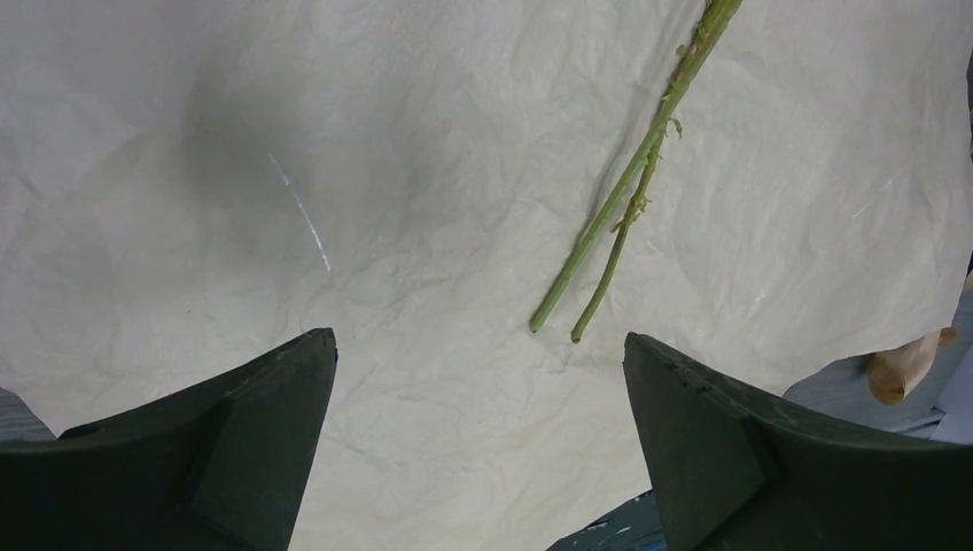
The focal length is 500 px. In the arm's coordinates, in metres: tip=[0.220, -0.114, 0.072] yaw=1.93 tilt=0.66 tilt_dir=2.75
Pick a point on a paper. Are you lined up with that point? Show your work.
Paper: pixel (448, 117)
Spot straight below the gripper: (404, 267)
Error right in the picture ~ 0.020 m
Error up in the picture ~ 0.058 m
Picture right, in the arm's axes = (cos(yaw), sin(yaw)) = (cos(1.93), sin(1.93)) = (-0.352, 0.936)
Picture up, in the arm's axes = (-sin(yaw), cos(yaw)) = (-0.936, -0.352)
Move = error right * picture right + error up * picture up = 0.020 * (-0.352, 0.936) + 0.058 * (-0.936, -0.352) = (-0.061, -0.002) m
New position = tip + move = (0.220, -0.114) + (-0.061, -0.002) = (0.159, -0.116) m
Length of the move = sqrt((-0.061)**2 + (-0.002)**2) = 0.061 m
Lined up (within 0.02 m)? 0.061 >= 0.02, so no
